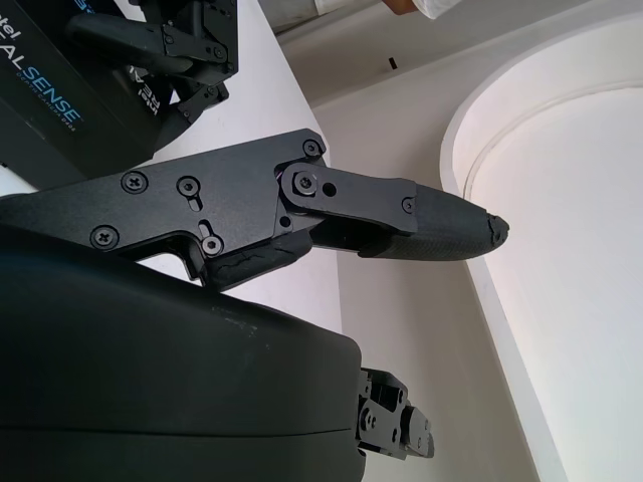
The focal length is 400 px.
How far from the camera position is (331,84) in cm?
121.8

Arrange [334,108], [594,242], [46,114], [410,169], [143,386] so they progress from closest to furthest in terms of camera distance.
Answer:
1. [143,386]
2. [46,114]
3. [594,242]
4. [410,169]
5. [334,108]

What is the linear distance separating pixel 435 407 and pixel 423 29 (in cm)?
100.1

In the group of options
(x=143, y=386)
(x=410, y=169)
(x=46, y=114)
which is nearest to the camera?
(x=143, y=386)

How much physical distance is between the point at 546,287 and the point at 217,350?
2.401ft

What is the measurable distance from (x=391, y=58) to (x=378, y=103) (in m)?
0.171

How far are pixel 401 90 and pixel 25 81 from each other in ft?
3.220

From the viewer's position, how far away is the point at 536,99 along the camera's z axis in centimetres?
82.6

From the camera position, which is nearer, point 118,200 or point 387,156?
point 118,200

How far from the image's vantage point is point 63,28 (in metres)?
0.200

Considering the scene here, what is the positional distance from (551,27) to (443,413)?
0.894 metres

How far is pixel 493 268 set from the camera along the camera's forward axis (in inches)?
28.83

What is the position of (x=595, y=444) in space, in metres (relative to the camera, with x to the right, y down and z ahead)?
(0.378, 0.289, 0.557)

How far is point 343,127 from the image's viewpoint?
110.5cm

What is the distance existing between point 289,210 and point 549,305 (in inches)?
27.50

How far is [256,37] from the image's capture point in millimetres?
713

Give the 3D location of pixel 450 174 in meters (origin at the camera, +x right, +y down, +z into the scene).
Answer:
(0.233, -0.131, 0.761)

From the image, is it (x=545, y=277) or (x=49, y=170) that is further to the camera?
(x=545, y=277)

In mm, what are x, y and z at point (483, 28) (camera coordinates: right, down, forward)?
(400, -554, 1017)

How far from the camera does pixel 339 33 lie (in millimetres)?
1272

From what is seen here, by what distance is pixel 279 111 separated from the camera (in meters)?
0.739

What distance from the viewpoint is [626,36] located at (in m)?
0.729
